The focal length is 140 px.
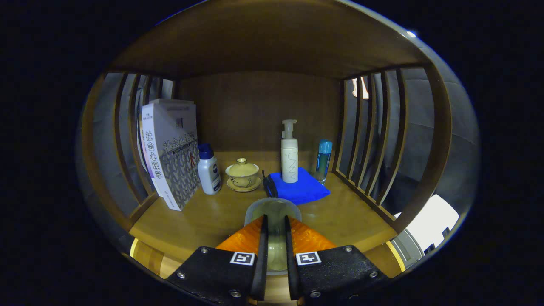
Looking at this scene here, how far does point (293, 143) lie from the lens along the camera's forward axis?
0.32m

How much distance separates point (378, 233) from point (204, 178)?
0.39 metres

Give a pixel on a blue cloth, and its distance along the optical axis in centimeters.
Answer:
(304,188), 30.9 centimeters

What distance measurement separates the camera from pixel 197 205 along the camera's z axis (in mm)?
257

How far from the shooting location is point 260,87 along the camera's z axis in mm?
339

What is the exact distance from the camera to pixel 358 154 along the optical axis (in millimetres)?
333

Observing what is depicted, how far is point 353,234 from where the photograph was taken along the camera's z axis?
0.603 feet

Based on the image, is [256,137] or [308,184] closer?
[308,184]

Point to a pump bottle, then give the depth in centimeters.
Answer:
[289,160], 33.2 centimeters

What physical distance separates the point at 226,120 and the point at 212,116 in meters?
0.04

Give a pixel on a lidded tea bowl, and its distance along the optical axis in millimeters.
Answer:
(242, 173), 299 millimeters

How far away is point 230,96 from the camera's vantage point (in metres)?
0.34

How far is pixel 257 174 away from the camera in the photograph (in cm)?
32.6

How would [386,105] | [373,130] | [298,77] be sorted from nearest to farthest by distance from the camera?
[386,105] < [373,130] < [298,77]

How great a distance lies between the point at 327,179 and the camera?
38.9 cm

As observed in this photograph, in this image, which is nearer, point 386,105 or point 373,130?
point 386,105

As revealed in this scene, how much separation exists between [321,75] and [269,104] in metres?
0.20

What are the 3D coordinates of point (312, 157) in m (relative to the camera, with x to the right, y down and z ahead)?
(0.117, -0.004, 0.430)

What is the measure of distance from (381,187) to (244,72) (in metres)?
1.13

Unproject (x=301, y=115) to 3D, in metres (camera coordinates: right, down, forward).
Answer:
(0.074, -0.142, 0.381)
